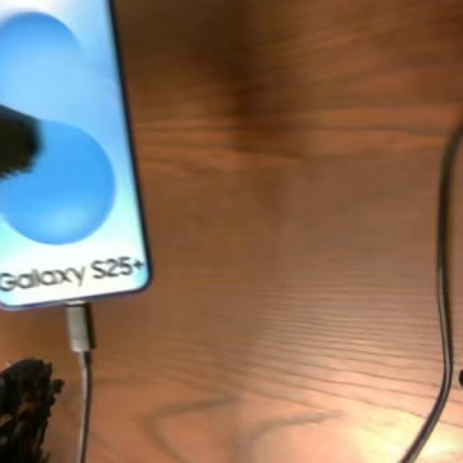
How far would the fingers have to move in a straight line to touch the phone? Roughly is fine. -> approximately 7 inches
